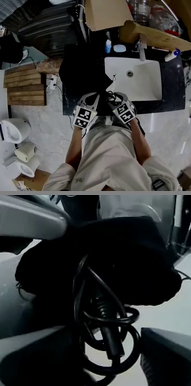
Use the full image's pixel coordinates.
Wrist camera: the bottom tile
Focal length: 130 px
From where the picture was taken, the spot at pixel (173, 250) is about nine inches away.
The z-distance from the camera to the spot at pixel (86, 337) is four inches.
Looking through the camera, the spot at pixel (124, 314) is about four inches away.
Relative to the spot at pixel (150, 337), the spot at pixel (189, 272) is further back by five inches.
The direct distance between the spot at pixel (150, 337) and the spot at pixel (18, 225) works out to five inches.
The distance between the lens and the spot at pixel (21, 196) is five inches.
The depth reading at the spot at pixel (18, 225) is four inches.
